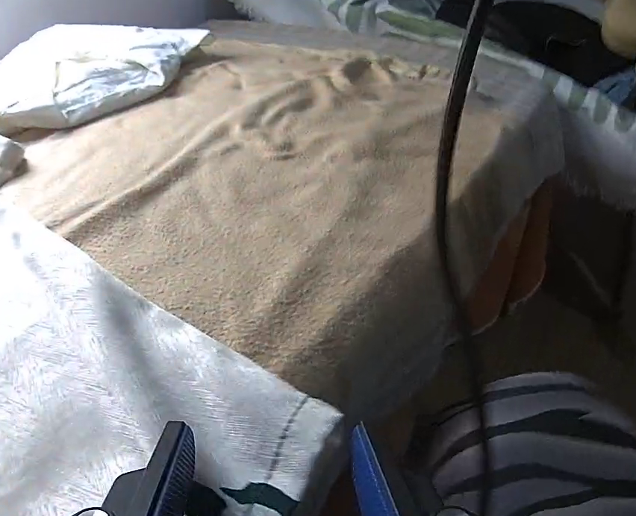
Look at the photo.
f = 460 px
- How far is the surface at (54, 258) from where the picture was taken, in centimeters? Roughly is fine. Write numbers in words.
- Eighteen centimetres
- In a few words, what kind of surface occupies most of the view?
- A fabric-covered surface
- From where this photo was taken, how far away is the spot seen at (79, 71), in centimeters? Roughly is fine. Write numbers in words.
- Thirty-six centimetres
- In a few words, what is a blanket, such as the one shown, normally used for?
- Keeping warm
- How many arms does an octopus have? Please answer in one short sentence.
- An octopus has eight arms.
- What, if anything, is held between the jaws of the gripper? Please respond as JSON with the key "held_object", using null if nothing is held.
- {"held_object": null}
- i need the depth for the surface at (537, 300)
Report lengths in centimeters. Roughly is fine. Write numbers in words.
- Seventy-two centimetres
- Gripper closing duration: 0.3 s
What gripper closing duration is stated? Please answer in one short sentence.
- The stated gripper closing duration is 0.3 s.
- depth of the surface at (384, 328)
Report lengths in centimeters. Roughly is fine. Write numbers in words.
- Eighteen centimetres
